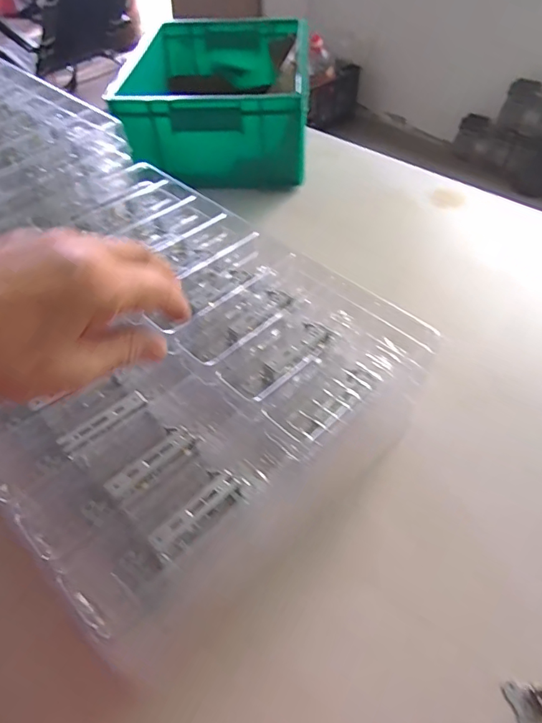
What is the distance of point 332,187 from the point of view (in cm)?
84.6

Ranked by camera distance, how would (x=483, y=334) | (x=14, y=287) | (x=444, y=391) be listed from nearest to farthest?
(x=14, y=287), (x=444, y=391), (x=483, y=334)

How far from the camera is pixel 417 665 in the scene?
37.7 centimetres

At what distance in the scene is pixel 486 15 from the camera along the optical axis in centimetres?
217.5

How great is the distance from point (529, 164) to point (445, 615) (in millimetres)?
2498

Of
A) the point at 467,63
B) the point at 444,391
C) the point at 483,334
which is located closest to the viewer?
the point at 444,391

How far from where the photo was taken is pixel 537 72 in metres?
2.101

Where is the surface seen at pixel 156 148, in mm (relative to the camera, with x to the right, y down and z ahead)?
(-188, -348, 803)

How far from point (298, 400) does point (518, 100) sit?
2.430 meters

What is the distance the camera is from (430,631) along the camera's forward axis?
0.388 meters

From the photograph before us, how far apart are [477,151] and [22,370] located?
271.0 centimetres

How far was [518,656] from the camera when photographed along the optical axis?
362mm

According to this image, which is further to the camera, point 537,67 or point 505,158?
point 505,158

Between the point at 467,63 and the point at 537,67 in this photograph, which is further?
the point at 467,63

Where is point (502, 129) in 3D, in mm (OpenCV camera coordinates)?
(1096, -1094, 2308)

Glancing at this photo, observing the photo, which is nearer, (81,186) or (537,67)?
(81,186)

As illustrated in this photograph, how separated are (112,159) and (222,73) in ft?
1.930

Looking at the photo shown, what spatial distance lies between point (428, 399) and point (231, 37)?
923mm

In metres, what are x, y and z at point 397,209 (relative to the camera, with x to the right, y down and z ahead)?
(0.213, -0.255, 0.817)

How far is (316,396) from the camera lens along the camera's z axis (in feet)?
1.326

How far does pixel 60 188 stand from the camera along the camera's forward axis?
1.984 feet

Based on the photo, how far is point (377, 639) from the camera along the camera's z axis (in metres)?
0.392

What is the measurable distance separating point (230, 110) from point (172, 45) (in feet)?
1.440
